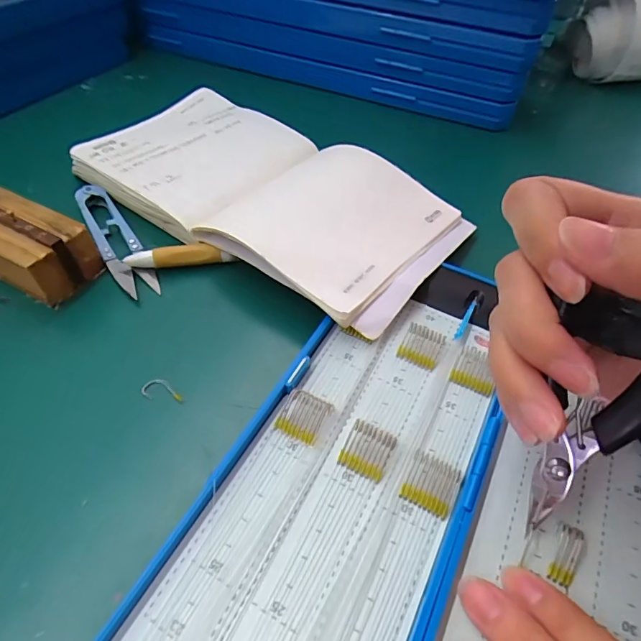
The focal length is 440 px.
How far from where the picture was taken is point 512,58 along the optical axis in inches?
13.43

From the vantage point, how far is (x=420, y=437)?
18.9 centimetres

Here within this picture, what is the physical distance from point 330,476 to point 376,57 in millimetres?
359

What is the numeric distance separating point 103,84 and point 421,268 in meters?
0.374

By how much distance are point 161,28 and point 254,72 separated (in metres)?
0.107

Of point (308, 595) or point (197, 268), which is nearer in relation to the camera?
point (308, 595)

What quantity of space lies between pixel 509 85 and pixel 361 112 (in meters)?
0.130

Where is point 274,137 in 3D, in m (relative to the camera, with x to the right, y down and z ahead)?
(-0.034, -0.134, 0.326)

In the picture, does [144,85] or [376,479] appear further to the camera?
[144,85]

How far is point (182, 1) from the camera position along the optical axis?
0.425m

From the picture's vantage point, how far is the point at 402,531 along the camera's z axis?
0.539 feet

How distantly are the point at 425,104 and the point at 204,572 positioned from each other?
392mm

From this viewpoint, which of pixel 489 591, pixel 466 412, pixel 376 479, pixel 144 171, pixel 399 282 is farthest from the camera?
pixel 144 171

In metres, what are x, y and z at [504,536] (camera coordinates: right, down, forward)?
(0.068, 0.080, 0.164)

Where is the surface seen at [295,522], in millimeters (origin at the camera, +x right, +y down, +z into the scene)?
(-9, 75, 165)

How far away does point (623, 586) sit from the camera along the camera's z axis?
15.5cm

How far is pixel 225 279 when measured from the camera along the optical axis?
26.0 centimetres

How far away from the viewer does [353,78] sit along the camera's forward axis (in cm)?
40.6

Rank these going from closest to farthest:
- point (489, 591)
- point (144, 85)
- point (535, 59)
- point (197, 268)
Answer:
point (489, 591)
point (197, 268)
point (535, 59)
point (144, 85)

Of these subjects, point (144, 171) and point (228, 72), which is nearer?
point (144, 171)

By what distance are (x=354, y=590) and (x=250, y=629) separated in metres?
0.036

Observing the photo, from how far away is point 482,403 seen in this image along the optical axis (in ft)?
0.657

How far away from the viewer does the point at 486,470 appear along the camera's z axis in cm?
17.2
